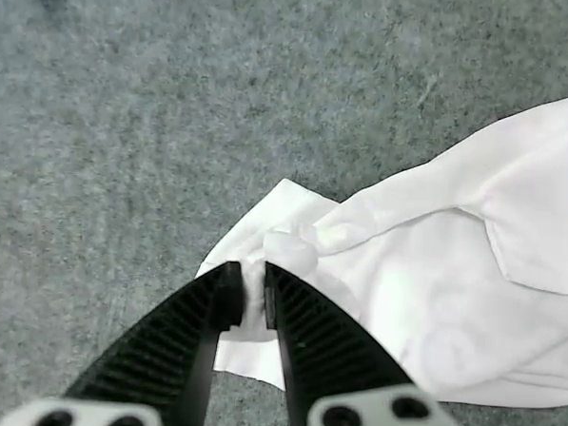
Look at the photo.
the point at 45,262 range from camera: 205 millimetres.
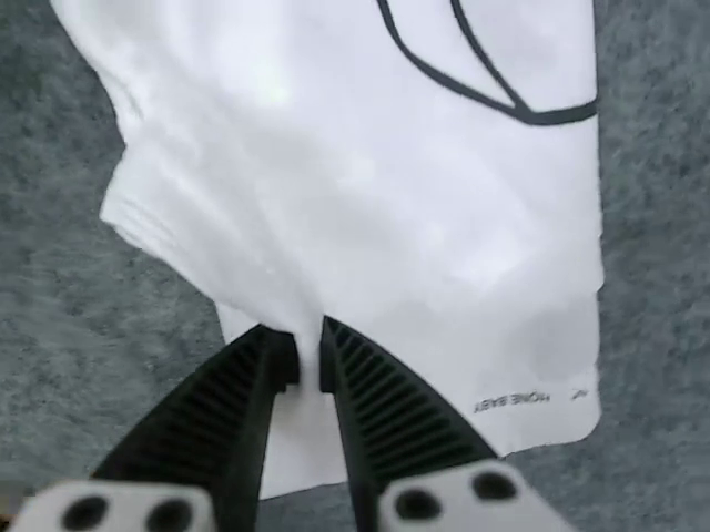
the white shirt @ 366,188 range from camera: 156 millimetres.
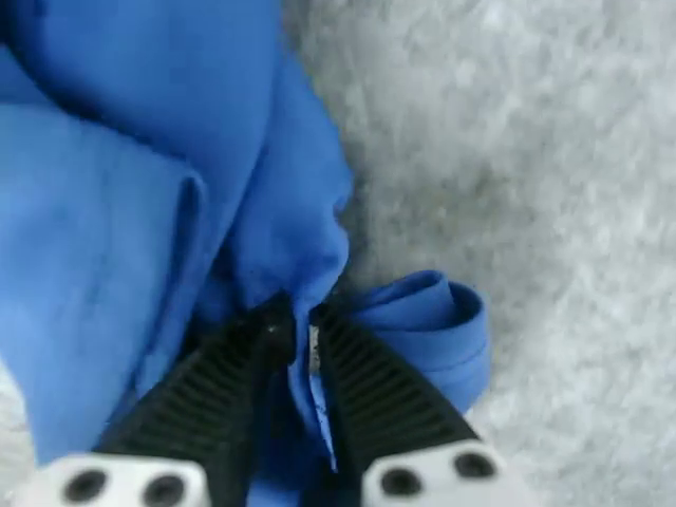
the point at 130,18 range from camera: 102 millimetres.
